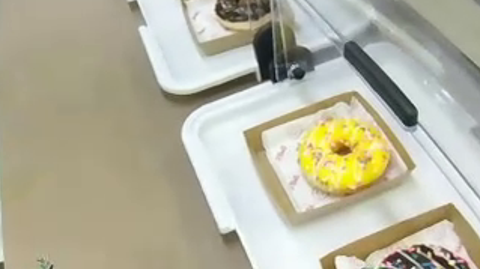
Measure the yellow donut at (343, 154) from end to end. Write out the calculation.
Physical size ≈ 9.1 cm
Endpoints: (304, 175), (381, 136)
Size in the image = √((381 - 304)² + (175 - 136)²) = 86 px
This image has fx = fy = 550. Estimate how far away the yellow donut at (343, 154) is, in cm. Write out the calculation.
Distance = focal length · physical size / size in the image = 550 · 9.1 / 86 = 58.2 cm
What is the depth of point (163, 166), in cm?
64.3
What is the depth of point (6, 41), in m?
0.946
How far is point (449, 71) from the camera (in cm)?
38.2
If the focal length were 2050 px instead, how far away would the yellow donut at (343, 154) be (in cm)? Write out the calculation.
Distance = focal length · physical size / size in the image = 2050 · 9.1 / 86 = 216.9 cm
